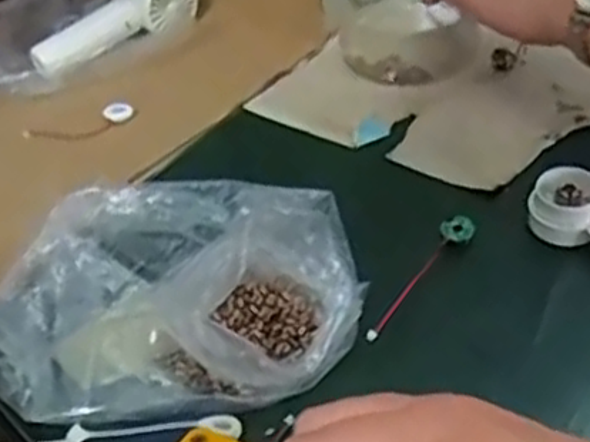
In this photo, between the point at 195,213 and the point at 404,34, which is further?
the point at 404,34

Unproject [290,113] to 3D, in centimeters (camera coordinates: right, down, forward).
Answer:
(-0.4, -8.3, 70.6)

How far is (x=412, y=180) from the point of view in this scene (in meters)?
0.626

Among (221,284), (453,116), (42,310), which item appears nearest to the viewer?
(221,284)

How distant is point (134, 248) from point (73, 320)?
5.7 cm

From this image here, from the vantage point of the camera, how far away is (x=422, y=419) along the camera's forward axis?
10.17 inches

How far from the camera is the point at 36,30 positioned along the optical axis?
0.818 m

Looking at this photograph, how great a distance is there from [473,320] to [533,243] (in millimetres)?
82

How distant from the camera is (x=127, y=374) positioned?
0.519 m

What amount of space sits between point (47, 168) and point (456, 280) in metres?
0.339

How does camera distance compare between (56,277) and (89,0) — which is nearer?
(56,277)

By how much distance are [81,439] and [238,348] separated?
99 mm

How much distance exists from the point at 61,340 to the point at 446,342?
0.730 feet

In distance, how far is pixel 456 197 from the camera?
1.987 ft

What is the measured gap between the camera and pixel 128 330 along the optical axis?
0.525m

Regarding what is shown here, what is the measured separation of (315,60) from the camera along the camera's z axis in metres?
0.745

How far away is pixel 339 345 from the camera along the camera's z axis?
500 millimetres

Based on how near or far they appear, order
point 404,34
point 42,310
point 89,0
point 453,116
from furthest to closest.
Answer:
point 89,0 → point 404,34 → point 453,116 → point 42,310

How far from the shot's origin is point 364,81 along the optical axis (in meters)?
0.715

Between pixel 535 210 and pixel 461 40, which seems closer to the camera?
pixel 535 210

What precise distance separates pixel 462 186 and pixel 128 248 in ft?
0.739

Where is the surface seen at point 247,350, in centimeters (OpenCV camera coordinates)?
(-2.4, 6.5, 45.7)

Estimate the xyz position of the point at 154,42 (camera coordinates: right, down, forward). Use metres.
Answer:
(-0.122, -0.155, 0.802)
